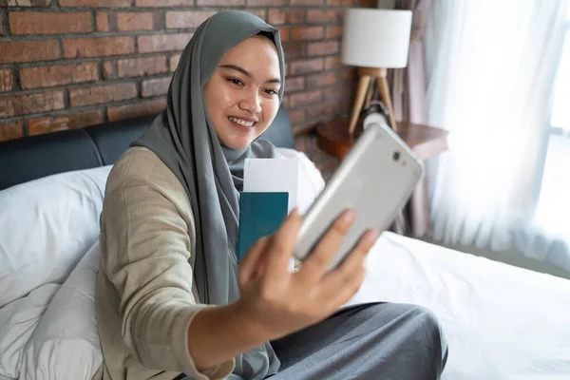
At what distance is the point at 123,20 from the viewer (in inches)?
63.0

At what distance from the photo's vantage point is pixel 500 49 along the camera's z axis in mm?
2379

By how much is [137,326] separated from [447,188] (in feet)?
7.56

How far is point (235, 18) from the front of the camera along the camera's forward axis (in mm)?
1120

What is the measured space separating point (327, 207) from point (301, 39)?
194cm

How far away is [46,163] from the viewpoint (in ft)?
4.28

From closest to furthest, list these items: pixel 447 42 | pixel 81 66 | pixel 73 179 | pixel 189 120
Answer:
1. pixel 189 120
2. pixel 73 179
3. pixel 81 66
4. pixel 447 42

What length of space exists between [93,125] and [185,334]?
1.10 metres

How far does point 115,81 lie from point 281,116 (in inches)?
26.6

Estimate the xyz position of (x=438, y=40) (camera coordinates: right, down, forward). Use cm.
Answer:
(76, -74, 256)

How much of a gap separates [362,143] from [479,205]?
2196mm

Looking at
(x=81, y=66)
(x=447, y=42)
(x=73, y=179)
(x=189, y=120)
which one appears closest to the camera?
(x=189, y=120)

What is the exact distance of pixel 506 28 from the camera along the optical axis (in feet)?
7.68

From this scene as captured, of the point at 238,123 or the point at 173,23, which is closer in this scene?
the point at 238,123

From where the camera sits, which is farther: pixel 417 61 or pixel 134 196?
pixel 417 61

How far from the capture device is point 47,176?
4.22ft

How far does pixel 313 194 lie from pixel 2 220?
942mm

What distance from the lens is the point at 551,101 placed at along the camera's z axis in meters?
2.31

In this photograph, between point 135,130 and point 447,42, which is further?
point 447,42

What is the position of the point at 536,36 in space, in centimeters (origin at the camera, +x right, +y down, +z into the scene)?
(111, -68, 228)

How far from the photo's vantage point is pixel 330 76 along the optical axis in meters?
2.63

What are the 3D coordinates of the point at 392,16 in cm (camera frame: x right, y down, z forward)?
(44, -71, 211)

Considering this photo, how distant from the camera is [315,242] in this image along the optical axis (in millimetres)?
516
